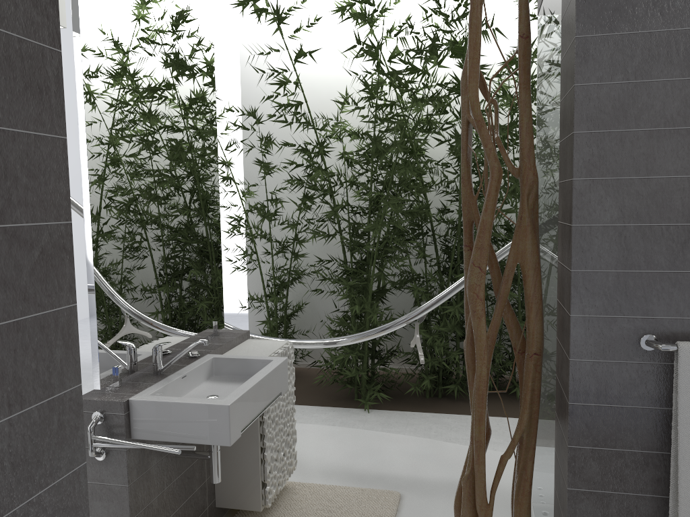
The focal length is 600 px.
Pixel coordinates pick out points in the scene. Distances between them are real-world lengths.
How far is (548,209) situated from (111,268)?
1.70 meters

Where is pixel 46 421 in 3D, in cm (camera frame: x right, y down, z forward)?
(-45, 25, 90)

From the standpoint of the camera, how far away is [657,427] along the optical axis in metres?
1.74

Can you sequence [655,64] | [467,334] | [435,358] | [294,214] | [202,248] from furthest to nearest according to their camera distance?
[294,214] > [435,358] > [202,248] > [467,334] > [655,64]

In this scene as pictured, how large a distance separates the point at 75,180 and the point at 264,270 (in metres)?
4.27

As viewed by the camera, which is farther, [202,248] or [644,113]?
[202,248]

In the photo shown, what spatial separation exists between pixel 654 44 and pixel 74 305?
1.60m

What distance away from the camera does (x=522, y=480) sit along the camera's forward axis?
1962 millimetres

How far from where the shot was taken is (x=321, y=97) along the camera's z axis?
6033mm

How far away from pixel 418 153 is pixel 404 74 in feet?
3.20

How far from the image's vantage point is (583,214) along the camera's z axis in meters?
1.73

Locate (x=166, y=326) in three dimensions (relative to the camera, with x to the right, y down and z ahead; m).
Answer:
(-0.79, 0.30, 2.66)

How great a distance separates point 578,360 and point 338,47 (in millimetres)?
4878

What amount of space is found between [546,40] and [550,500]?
1804 millimetres

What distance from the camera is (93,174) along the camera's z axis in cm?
216

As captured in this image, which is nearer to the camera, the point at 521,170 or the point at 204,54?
the point at 521,170

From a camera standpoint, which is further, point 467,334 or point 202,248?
point 202,248

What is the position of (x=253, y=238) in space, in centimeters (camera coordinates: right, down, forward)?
(-90, -19, 586)

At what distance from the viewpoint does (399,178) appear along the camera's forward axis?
5.32 m

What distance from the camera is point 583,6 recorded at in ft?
5.50

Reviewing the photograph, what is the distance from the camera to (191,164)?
288 centimetres

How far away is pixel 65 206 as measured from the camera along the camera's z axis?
0.94 m

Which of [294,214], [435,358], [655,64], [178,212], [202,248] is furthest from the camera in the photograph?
[294,214]
